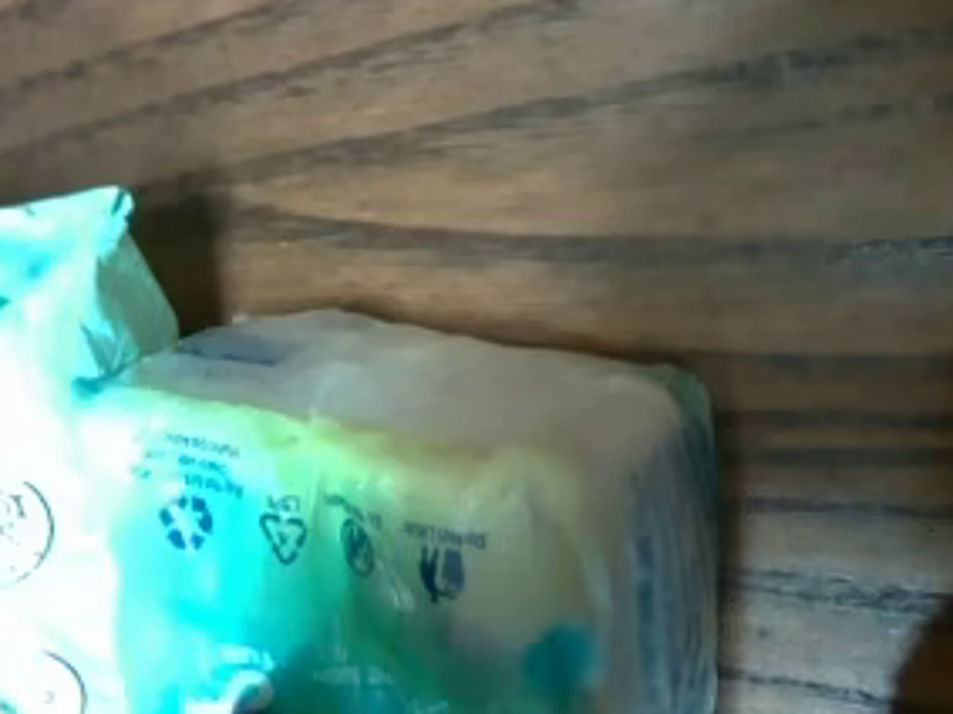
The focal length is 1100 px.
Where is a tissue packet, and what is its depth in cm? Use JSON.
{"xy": [412, 503], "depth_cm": 7.9}
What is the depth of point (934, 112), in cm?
8.1
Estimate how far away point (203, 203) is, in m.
0.11
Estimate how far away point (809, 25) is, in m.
0.08
